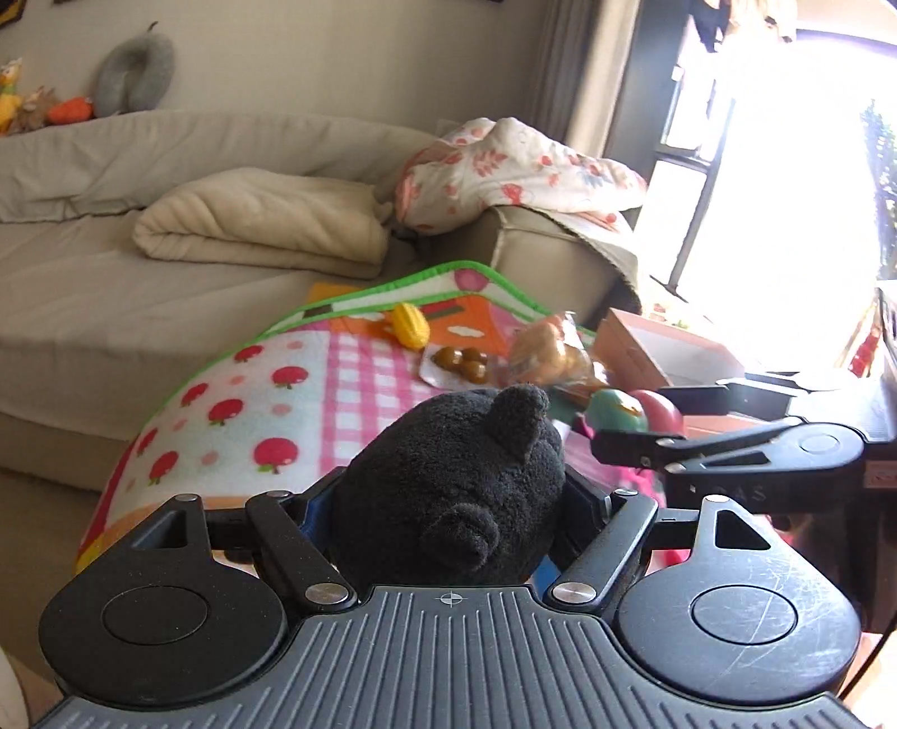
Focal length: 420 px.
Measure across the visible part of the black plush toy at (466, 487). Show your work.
True span ~ 6.1 cm
Opposite edges: (335, 493), (564, 483)
Apparent span = sqrt((564 - 335)**2 + (493 - 483)**2) = 229 px
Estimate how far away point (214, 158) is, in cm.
82.5
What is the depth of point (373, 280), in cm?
71.1
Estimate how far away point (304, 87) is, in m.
0.959
